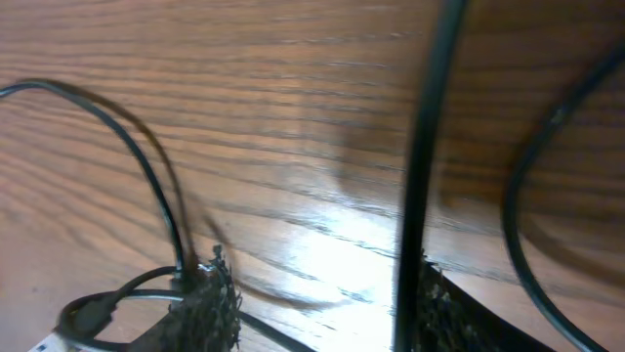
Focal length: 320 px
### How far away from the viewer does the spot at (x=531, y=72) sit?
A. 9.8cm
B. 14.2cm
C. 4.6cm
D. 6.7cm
A.

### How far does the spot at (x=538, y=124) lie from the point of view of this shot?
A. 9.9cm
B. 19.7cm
A.

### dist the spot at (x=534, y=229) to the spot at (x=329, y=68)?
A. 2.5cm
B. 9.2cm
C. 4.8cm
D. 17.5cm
B.

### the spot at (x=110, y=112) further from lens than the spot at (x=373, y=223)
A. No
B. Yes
B.

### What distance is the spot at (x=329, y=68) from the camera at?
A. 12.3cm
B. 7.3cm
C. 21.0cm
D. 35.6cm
A.

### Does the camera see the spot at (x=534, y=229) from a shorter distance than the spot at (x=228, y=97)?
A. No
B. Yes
B.

